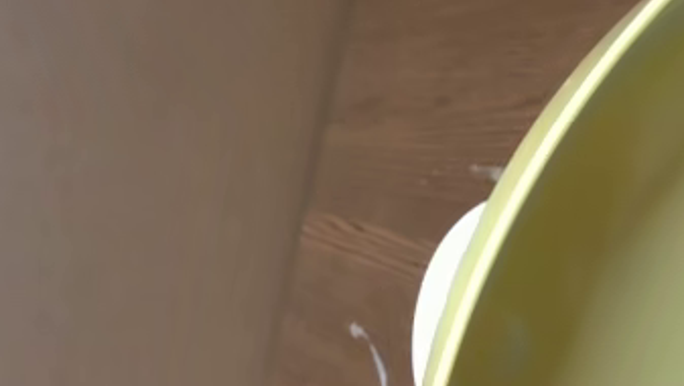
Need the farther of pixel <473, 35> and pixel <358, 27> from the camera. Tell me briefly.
Farther: pixel <358, 27>

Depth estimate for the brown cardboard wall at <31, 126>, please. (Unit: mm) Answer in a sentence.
It's roughly 608 mm from the lens.

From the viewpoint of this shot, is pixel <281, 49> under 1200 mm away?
Yes

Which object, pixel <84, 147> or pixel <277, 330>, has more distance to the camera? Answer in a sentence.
Pixel <277, 330> is farther.

